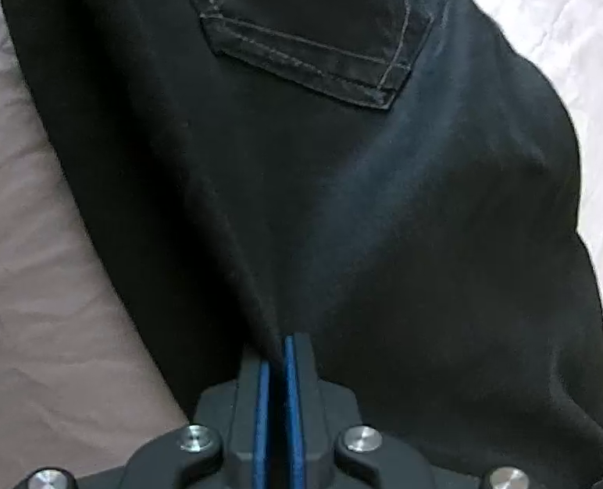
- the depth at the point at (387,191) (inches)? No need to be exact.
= 7
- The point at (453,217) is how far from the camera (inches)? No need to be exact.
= 7
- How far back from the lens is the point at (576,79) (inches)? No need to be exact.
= 17
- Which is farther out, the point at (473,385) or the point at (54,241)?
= point at (473,385)
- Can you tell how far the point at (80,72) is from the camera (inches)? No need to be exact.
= 4
